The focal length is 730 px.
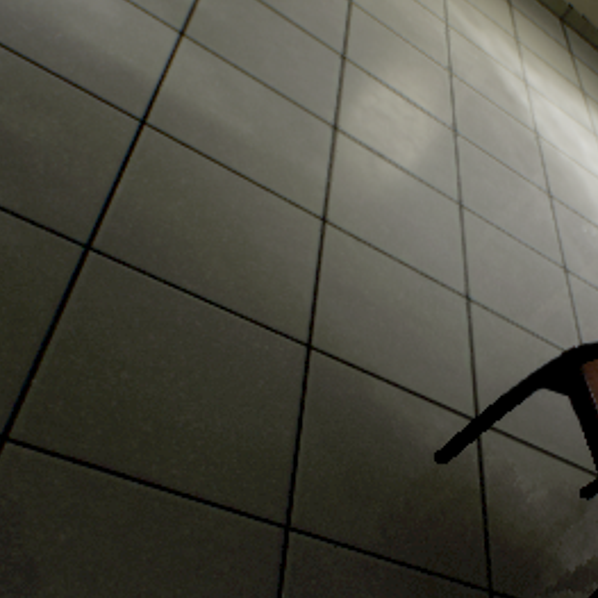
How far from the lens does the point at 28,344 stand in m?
1.41

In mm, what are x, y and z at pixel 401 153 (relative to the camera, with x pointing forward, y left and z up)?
(2644, -372, 480)

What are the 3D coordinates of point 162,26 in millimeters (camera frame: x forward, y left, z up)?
(2378, 352, 736)

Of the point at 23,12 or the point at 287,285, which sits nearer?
the point at 287,285

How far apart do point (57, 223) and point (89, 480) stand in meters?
0.60

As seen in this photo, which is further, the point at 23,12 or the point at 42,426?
the point at 23,12

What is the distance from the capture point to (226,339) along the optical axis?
5.40ft

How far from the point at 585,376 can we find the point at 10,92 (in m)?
1.39

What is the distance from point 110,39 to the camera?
220cm

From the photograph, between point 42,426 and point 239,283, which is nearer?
point 42,426

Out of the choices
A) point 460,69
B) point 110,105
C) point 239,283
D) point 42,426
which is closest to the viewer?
point 42,426

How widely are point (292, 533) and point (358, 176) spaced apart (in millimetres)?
1322

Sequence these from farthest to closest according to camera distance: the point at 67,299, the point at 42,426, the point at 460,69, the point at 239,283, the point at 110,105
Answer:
the point at 460,69, the point at 110,105, the point at 239,283, the point at 67,299, the point at 42,426

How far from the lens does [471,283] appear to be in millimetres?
2319

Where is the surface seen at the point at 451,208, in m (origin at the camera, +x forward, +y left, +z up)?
(2.58, -0.54, 0.30)

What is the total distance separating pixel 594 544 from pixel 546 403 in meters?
0.47

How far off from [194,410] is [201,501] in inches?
8.0

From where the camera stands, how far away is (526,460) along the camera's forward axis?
1857mm

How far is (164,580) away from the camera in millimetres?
1201

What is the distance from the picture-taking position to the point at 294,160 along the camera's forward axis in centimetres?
226

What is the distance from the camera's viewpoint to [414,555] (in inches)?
57.6

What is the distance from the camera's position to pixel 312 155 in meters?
2.33

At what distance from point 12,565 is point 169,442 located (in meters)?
0.35
